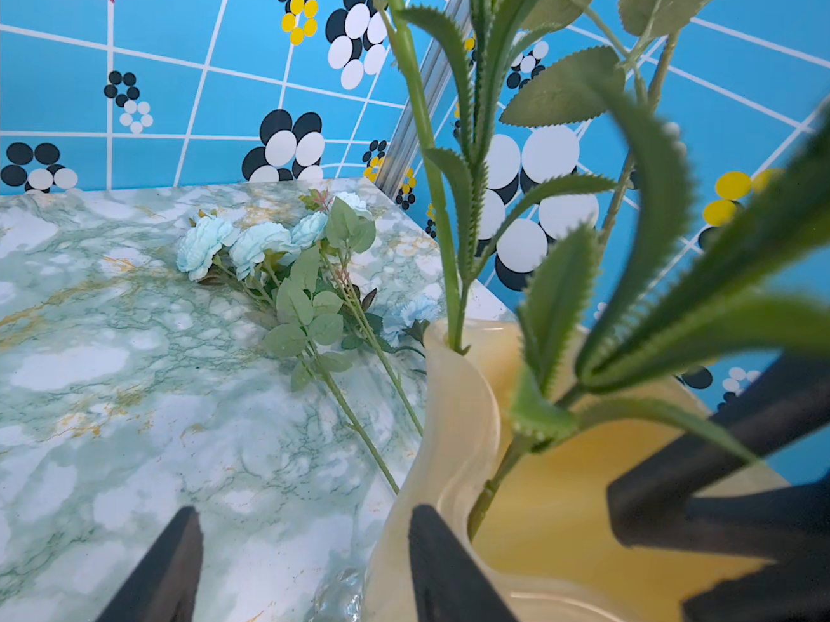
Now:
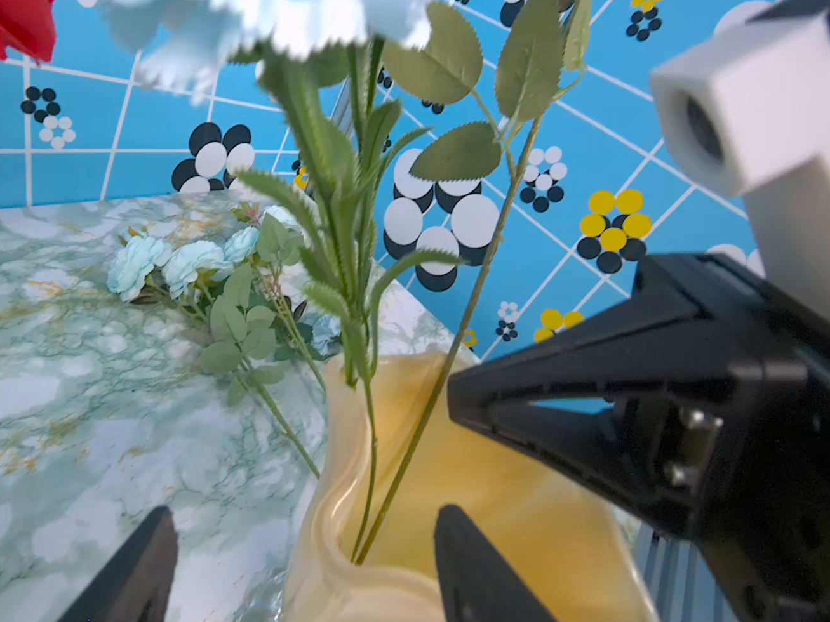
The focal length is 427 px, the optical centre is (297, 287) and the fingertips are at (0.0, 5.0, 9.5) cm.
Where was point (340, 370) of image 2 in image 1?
[443, 339]
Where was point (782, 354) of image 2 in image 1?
out of view
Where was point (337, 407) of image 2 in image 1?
[444, 380]
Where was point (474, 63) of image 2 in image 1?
out of view
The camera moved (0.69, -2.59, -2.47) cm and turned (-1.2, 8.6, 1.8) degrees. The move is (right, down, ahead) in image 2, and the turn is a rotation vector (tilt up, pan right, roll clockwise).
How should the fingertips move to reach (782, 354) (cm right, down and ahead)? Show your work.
In image 1: out of view, so can't triangulate
Estimated depth ≈ 11.1 cm
Right of the camera = (x - centre x) · depth / focal length = (782 - 297) · 11.1 / 427 = 12.6 cm
Down from the camera = (y - centre y) · depth / focal length = (354 - 287) · 11.1 / 427 = 1.7 cm
Offset = (right, down, depth) - fingertips = (12.6, 1.7, 11.1) - (0.0, 5.0, 9.5) = (12.6, -3.3, 1.6) cm
If I closed now, would that point be between the fingertips? no
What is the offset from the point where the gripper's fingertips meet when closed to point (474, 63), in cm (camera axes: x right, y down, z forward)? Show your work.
In image 1: out of view, so can't triangulate
Estimated depth ≈ 22.9 cm
Right of the camera ≈ 9.4 cm
Down from the camera ≈ -11.2 cm
Offset = (right, down, depth) - fingertips = (9.4, -11.2, 22.9) - (0.0, 5.0, 9.5) = (9.4, -16.2, 13.4) cm
If I closed now, would that point be between the fingertips? no
